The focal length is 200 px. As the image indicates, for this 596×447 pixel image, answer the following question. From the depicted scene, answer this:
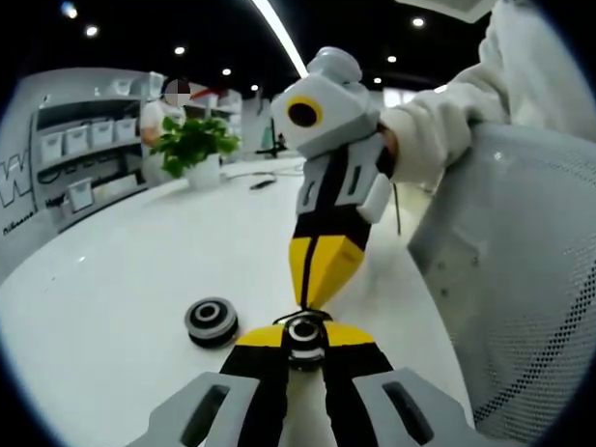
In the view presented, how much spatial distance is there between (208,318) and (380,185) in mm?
148

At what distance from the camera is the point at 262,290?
188 mm

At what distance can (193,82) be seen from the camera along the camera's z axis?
2806 mm

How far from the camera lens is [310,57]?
10.315 ft

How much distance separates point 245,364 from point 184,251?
25.0 cm

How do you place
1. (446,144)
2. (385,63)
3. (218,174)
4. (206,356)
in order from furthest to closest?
(385,63)
(218,174)
(446,144)
(206,356)

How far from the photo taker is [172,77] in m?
2.32

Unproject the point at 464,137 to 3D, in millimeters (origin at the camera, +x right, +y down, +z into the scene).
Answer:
(199, -107, 171)

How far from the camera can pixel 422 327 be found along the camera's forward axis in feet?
0.41

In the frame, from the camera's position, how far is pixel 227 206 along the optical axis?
466 mm

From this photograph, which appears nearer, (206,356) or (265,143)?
(206,356)

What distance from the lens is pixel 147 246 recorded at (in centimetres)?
28.1

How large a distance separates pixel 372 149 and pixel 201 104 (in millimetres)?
3665

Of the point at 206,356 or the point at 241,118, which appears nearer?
the point at 206,356

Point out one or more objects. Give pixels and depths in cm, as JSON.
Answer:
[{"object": "wheel", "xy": [305, 340], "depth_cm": 11.2}]

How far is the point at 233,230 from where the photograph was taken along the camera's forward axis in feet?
1.07

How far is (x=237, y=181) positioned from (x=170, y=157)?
29.1 centimetres

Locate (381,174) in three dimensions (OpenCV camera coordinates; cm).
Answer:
(5.4, -3.2, 12.3)
